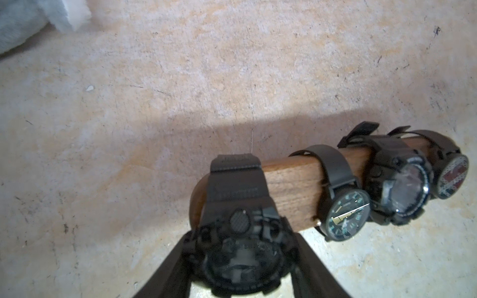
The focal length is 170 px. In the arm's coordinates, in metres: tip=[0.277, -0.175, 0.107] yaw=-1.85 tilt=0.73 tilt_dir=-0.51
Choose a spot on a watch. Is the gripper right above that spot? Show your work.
Watch: pixel (240, 232)
Where the gripper would land: (241, 242)
Gap right in the picture ≈ -0.006 m
Gap up in the picture ≈ 0.012 m
Picture right, in the arm's axes = (cos(yaw), sin(yaw)) = (cos(-1.85), sin(-1.85)) = (-0.276, -0.961)
Picture up, in the arm's axes = (-sin(yaw), cos(yaw)) = (0.961, -0.276)
Move = gap right × picture right + gap up × picture up = -0.006 × (-0.276, -0.961) + 0.012 × (0.961, -0.276) = (0.013, 0.002) m
Goal = tip + move = (0.277, -0.175) + (0.013, 0.002) = (0.290, -0.173) m
Distance to move = √(0.013² + 0.002²) = 0.013 m
Lined up (within 0.02 m)? 0.013 < 0.02, so yes
